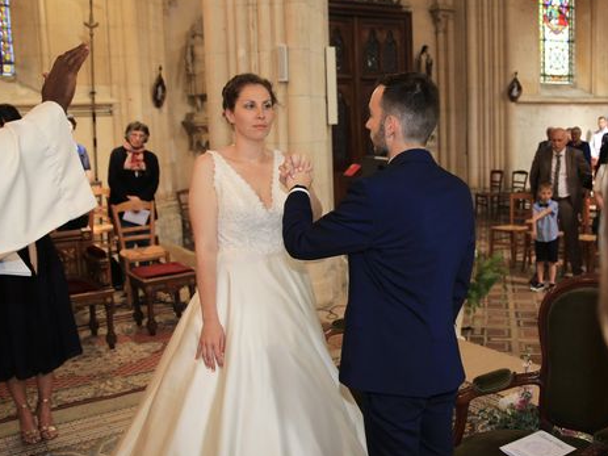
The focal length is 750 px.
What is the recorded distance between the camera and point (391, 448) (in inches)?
92.2

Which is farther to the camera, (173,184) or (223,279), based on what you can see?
(173,184)

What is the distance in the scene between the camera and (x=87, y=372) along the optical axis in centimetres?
558

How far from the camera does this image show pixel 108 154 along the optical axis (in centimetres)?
1097

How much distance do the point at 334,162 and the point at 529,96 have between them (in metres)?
5.49

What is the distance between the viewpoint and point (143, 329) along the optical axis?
6.74 m

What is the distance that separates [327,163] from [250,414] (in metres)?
4.38

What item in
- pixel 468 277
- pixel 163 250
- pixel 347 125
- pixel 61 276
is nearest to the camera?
pixel 468 277

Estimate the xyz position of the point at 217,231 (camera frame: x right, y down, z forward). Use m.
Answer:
(-0.35, 0.02, 3.08)

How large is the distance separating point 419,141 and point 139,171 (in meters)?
5.80

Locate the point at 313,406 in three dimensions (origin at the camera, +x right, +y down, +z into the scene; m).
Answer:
(0.04, 0.69, 2.88)

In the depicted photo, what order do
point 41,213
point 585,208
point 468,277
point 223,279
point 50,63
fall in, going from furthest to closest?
point 50,63
point 585,208
point 223,279
point 468,277
point 41,213

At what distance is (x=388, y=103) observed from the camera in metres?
2.35

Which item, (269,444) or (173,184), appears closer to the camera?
(269,444)

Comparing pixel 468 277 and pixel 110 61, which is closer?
pixel 468 277

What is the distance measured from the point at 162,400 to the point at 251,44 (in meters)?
4.20

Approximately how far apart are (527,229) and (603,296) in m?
8.51

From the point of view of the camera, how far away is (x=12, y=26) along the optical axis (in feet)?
35.1

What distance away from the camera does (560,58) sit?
58.6ft

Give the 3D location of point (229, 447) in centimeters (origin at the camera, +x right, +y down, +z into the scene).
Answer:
(-27, 79, 270)

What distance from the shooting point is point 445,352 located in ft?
7.67

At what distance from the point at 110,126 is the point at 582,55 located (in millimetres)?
12236

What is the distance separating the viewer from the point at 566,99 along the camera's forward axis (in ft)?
56.1
